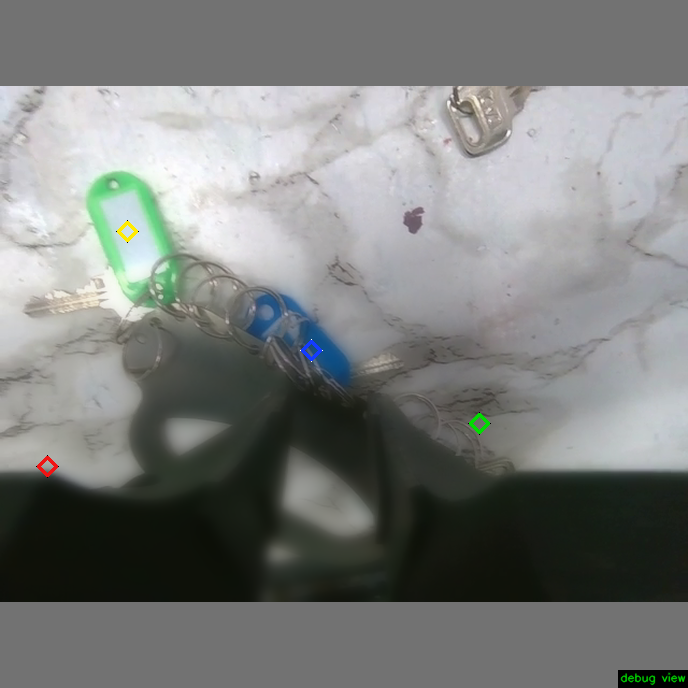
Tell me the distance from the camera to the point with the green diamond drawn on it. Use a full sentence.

The point with the green diamond drawn on it lies at roughly 18.2 centimetres from the camera.

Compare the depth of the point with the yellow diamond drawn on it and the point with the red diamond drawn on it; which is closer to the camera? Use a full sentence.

The point with the yellow diamond drawn on it and the point with the red diamond drawn on it differ in depth, and the closer of them is the point with the yellow diamond drawn on it.

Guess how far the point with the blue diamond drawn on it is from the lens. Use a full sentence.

The z-distance from the camera to the point with the blue diamond drawn on it is 16.2 centimetres.

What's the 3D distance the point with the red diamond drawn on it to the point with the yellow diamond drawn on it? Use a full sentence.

Measured in 3D, the distance from the point with the red diamond drawn on it to the point with the yellow diamond drawn on it is 10.2 centimetres.

